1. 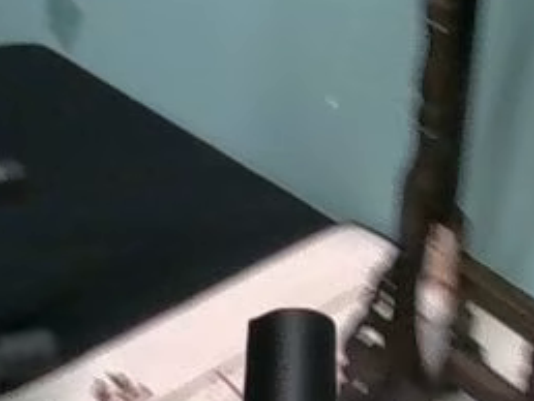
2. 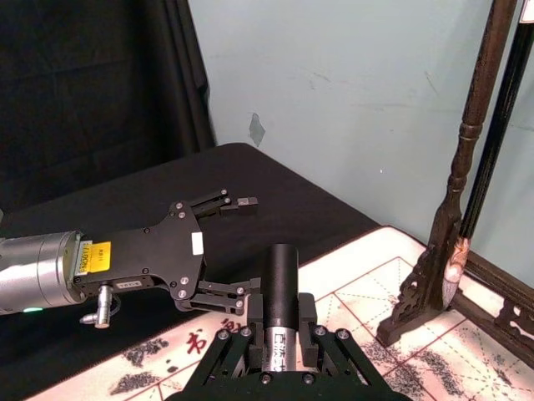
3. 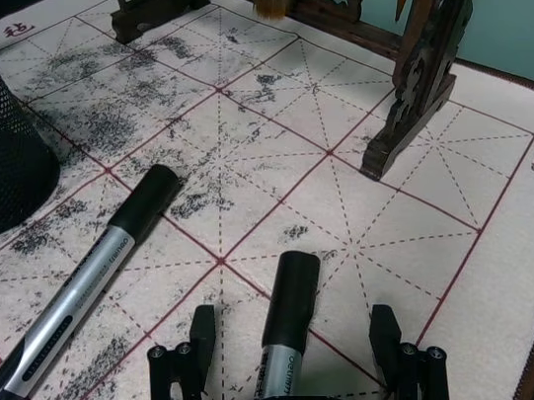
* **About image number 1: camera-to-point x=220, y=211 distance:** 52.1 cm
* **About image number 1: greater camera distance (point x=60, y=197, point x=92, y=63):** Point x=92, y=63
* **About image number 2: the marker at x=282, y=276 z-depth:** 16.3 cm
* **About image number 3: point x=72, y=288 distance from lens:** 18.2 cm
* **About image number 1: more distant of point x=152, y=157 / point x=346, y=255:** Point x=152, y=157
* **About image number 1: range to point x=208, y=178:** 55.2 cm
